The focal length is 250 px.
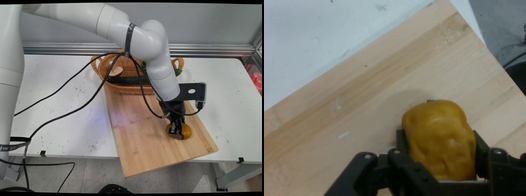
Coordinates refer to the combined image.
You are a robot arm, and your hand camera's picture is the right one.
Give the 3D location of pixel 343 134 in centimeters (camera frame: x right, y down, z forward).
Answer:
(-4.7, 3.4, 22.3)

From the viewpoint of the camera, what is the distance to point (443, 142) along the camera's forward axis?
0.15 metres

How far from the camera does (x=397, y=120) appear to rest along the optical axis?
0.745 feet

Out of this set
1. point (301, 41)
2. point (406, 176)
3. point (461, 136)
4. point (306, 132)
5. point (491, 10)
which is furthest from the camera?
point (491, 10)

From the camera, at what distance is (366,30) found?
0.25 meters

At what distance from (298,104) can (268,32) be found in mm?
83

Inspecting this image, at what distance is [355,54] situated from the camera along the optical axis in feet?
0.78

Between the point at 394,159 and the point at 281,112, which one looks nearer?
the point at 394,159

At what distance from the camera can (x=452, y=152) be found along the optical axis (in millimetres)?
151

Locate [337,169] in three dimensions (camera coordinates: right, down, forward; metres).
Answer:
(-0.051, 0.063, 0.217)

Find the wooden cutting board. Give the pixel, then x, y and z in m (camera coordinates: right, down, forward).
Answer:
[366,102], at (-0.026, 0.005, 0.229)

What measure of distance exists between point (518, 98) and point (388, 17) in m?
0.15

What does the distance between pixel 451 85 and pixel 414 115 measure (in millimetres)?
77

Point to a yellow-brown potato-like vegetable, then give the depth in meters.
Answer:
[440,139], 0.155 meters

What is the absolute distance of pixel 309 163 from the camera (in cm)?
21.8

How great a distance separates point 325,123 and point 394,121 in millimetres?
62

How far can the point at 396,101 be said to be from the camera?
230 mm

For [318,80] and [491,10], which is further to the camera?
[491,10]

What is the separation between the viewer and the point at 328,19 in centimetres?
25.2
